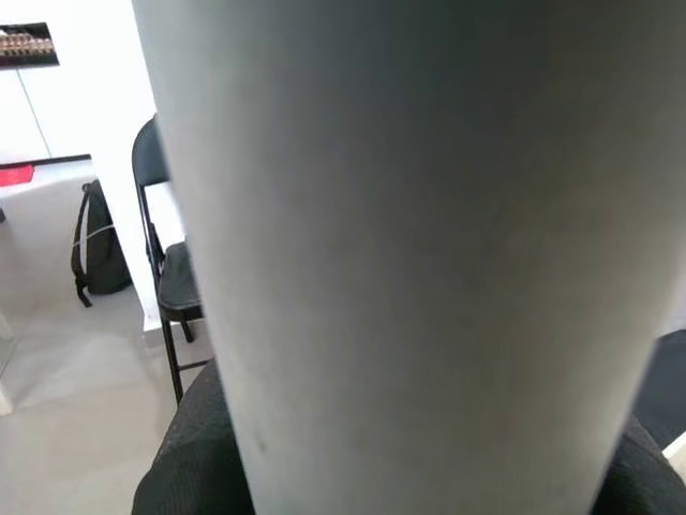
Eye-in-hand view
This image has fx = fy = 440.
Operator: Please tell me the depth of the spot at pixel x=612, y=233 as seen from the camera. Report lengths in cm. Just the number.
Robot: 4.9
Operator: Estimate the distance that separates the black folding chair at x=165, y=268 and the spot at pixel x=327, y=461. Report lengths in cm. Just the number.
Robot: 96.2
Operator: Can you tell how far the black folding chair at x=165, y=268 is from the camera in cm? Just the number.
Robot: 94.2
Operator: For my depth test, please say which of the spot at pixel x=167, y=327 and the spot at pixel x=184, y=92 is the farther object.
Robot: spot at pixel x=167, y=327
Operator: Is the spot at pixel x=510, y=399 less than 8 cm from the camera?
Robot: Yes
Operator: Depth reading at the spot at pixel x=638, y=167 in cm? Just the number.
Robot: 4.8
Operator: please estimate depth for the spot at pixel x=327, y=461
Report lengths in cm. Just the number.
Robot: 6.1
